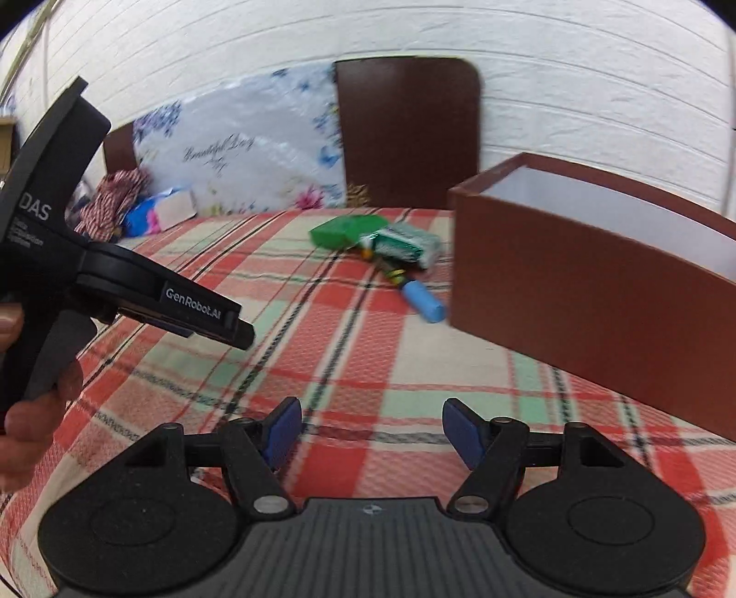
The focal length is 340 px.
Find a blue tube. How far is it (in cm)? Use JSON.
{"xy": [423, 301], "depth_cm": 26.0}
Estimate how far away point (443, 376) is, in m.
0.208
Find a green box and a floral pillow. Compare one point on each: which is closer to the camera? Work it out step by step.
Green box: at (346, 231), depth: about 34.6 cm
Floral pillow: at (239, 157), depth: about 50.3 cm
Compare the depths: 34.6 < 50.3
Answer: green box
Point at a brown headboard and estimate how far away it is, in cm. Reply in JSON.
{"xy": [410, 129], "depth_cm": 42.6}
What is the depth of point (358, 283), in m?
0.312
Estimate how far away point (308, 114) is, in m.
0.443
